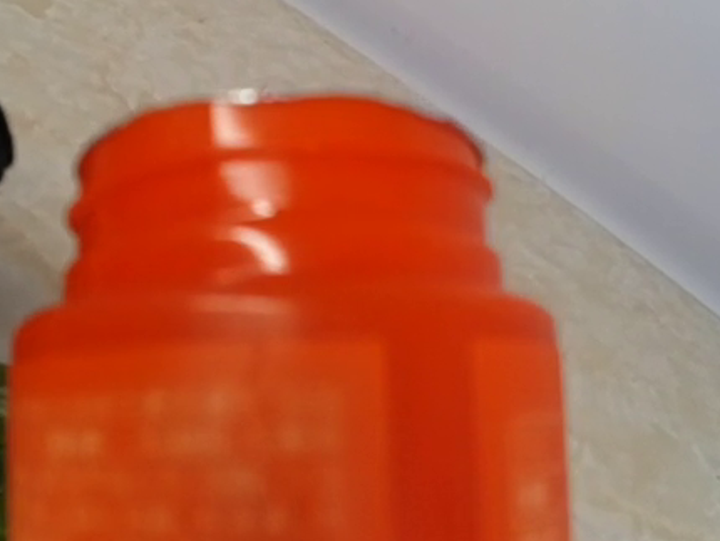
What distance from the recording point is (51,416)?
2.56 inches

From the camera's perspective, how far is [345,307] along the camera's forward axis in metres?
0.066

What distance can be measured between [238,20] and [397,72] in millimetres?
127

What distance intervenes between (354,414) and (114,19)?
471 mm

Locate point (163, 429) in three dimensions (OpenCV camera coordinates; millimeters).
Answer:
(-14, 12, 60)

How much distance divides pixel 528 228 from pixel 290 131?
1.464 ft

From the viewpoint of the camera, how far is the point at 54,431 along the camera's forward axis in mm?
64

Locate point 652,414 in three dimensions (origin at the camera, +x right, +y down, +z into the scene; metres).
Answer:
(0.149, 0.073, 0.425)

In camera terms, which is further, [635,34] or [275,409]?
[635,34]

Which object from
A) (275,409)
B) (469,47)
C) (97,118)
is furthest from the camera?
(469,47)

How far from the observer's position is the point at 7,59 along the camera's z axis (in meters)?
0.410

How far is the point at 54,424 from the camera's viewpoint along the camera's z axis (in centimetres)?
6.5

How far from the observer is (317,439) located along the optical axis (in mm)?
62

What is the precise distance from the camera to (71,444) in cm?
6.3

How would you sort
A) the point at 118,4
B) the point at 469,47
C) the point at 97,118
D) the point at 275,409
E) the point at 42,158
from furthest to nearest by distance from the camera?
the point at 469,47 > the point at 118,4 > the point at 97,118 > the point at 42,158 > the point at 275,409

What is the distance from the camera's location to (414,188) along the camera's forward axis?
74 millimetres

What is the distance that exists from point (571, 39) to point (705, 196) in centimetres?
13.5

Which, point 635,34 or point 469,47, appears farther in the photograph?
point 469,47

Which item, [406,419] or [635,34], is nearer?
[406,419]

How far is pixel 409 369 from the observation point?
6.6 cm

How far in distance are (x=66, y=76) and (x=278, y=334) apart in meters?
0.400

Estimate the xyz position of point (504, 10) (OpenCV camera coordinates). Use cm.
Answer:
(9.9, -17.4, 56.1)
